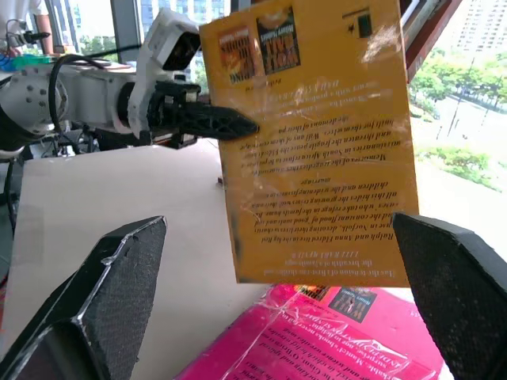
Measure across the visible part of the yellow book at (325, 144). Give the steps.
Actual span ≈ 14.0 cm
Edges: (221, 154), (410, 136)
Apparent span = √((410 − 221)² + (154 − 136)²) = 190 px
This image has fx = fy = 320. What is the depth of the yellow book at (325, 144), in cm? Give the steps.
Distance from the camera = focal length × actual span ÷ apparent span = 320 × 14.0 ÷ 190 = 23.6 cm
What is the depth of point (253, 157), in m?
0.250
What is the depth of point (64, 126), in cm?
33.5
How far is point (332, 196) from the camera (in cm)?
22.8
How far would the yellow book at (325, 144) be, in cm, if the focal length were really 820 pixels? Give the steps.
Distance from the camera = focal length × actual span ÷ apparent span = 820 × 14.0 ÷ 190 = 60.4 cm
